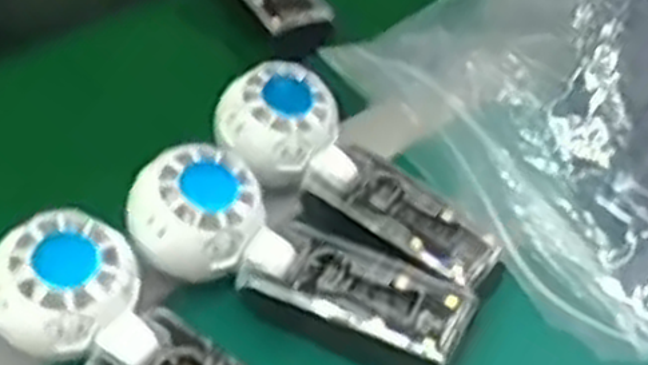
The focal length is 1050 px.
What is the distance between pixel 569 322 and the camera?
45.7 cm

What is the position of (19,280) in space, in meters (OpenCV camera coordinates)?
(-0.128, 0.041, 0.462)

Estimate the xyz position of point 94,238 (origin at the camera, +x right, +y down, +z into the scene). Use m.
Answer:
(-0.100, 0.024, 0.477)

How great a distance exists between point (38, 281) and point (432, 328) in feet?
0.577

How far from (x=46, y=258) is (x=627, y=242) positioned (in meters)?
0.254

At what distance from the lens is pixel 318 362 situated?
50.6 cm

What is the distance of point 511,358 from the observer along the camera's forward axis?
0.473 meters

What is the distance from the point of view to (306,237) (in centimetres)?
51.6

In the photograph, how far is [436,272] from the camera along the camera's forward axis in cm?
50.5

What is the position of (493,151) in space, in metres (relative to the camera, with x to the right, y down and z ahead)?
(0.082, -0.015, 0.502)

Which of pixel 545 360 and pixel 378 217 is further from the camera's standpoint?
pixel 378 217

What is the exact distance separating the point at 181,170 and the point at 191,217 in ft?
0.083

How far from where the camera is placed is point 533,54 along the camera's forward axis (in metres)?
0.601

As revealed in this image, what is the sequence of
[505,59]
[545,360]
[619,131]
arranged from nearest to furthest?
[545,360]
[619,131]
[505,59]

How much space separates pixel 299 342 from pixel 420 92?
5.51 inches

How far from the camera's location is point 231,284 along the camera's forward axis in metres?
0.519

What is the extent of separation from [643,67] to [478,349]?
0.185 metres

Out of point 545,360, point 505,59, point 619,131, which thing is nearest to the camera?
point 545,360

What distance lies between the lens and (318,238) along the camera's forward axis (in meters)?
0.516

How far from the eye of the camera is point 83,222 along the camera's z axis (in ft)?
1.574

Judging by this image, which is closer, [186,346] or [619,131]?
[186,346]

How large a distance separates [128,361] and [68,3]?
0.549m
